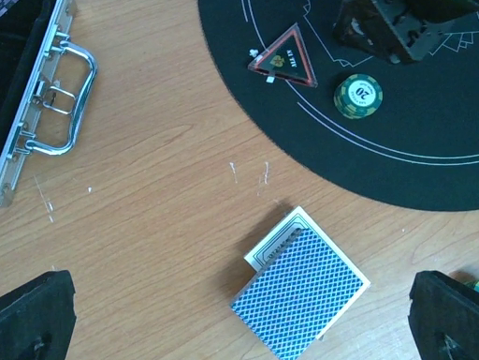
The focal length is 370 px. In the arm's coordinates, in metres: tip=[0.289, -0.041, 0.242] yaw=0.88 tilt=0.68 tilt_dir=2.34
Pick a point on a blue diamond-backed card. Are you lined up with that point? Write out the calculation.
Blue diamond-backed card: pixel (297, 295)
Where the gripper would land if it went straight down: (220, 265)
Offset right in the picture ≈ 0.060 m
Offset up in the picture ≈ -0.022 m
Picture right, in the arm's axes = (cos(yaw), sin(yaw)) = (cos(0.88), sin(0.88)) = (0.637, 0.771)
Picture up, in the arm's axes = (-sin(yaw), cos(yaw)) = (-0.771, 0.637)
Move = offset right × picture right + offset up × picture up = 0.060 × (0.637, 0.771) + (-0.022) × (-0.771, 0.637) = (0.055, 0.032) m
New position = tip + move = (0.289, -0.041) + (0.055, 0.032) = (0.344, -0.009) m
Distance to move = √(0.055² + 0.032²) = 0.064 m
Lined up (within 0.02 m)? 0.064 ≥ 0.02, so no
